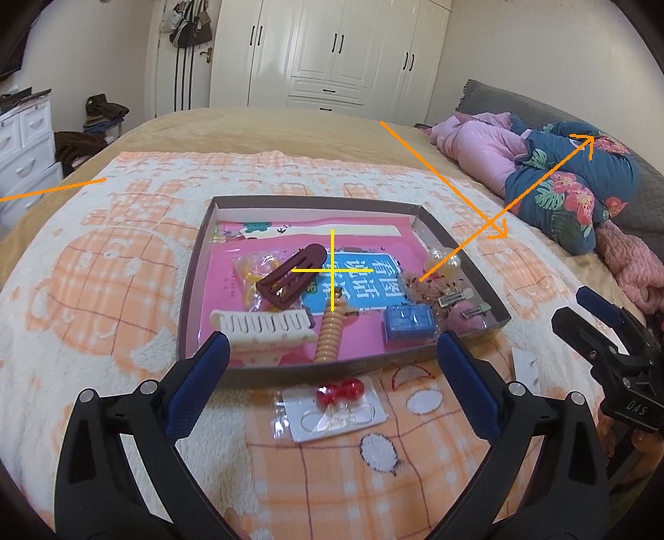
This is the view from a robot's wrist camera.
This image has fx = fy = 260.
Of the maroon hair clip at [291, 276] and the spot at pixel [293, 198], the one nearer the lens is the maroon hair clip at [291, 276].
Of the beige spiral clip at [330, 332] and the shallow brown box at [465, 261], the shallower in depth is the beige spiral clip.
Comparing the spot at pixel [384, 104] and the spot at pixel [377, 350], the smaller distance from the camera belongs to the spot at pixel [377, 350].
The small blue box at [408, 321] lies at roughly 8.1 inches from the camera.
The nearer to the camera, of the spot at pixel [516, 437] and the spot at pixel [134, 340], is the spot at pixel [516, 437].
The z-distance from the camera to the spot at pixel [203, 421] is 5.2 inches.
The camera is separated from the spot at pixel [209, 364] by 3.5 inches.
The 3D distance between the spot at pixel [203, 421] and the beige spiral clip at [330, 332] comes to 4.7 inches.
